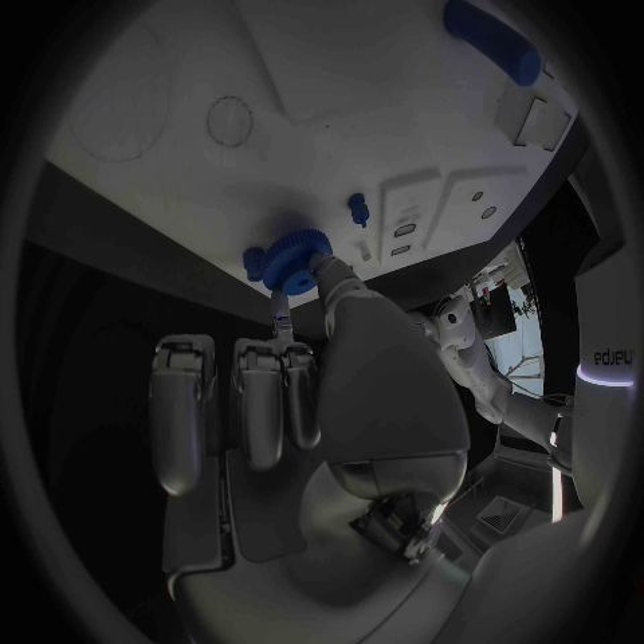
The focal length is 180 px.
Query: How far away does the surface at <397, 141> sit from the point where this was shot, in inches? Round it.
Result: 3 inches
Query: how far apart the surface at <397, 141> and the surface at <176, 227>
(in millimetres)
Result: 163 millimetres
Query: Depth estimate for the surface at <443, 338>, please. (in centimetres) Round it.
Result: 31 centimetres
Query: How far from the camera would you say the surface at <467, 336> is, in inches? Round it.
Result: 11 inches
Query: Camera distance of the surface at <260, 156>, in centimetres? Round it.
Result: 8 centimetres
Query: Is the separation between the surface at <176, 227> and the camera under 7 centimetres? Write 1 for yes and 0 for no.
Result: 0
